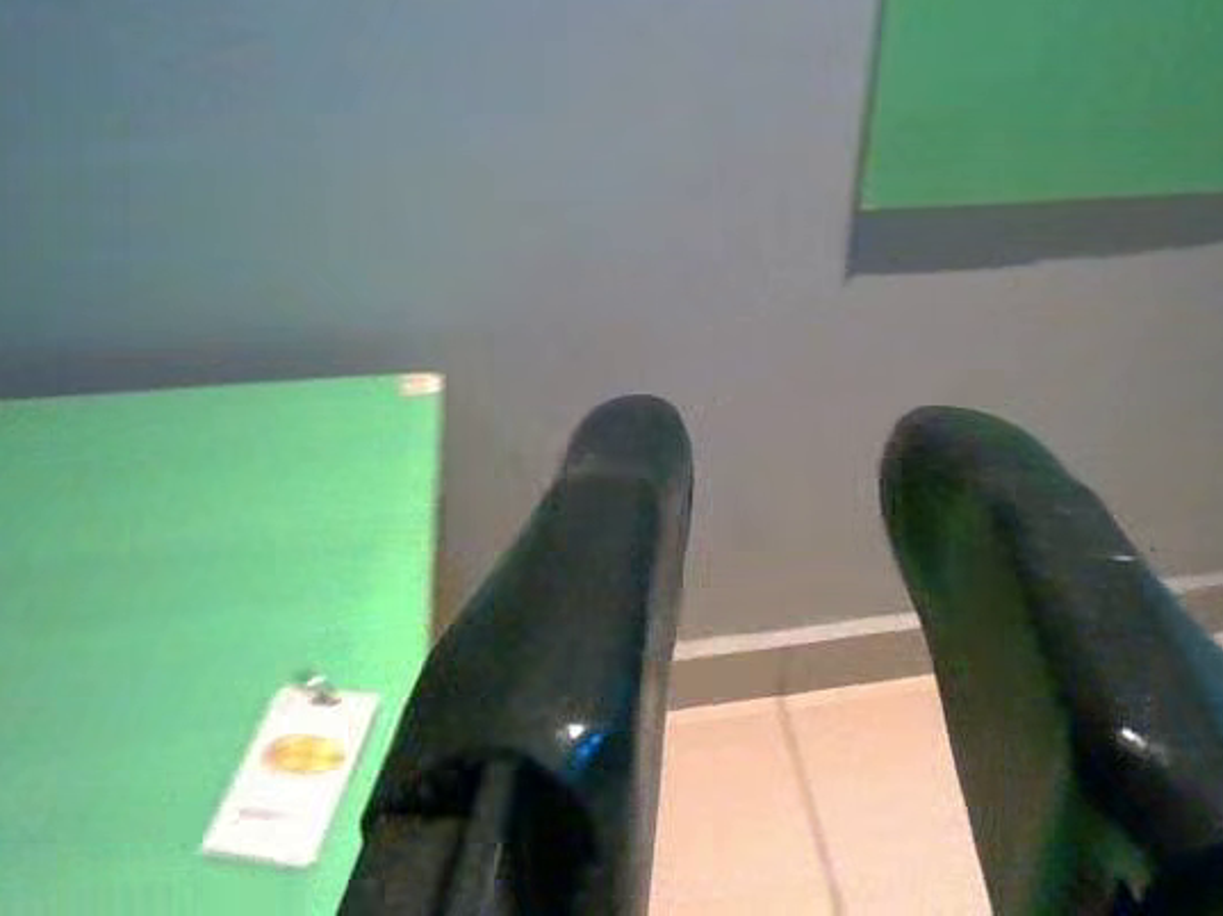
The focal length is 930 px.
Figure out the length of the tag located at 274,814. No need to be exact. 8 centimeters.
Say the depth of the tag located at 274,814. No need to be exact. 43 centimeters.
